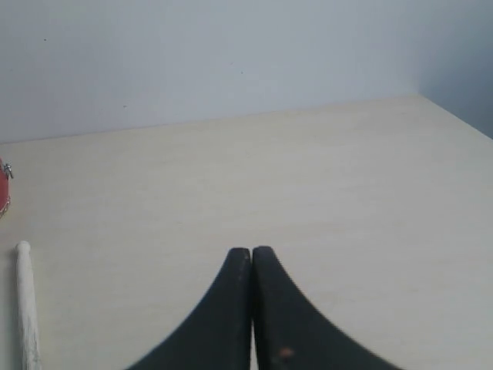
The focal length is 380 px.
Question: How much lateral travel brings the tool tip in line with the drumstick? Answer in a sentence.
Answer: Compared with the fingertips, the drumstick sits off to the side by 19.0 cm left.

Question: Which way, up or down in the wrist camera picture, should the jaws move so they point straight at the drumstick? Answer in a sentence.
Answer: To point straight at the drumstick, the robot's hand shifts in its camera picture down.

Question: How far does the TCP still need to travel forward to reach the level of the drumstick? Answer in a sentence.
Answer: Only counting the approach direction, the drumstick is forward of the fingertip plane by 17.0 cm.

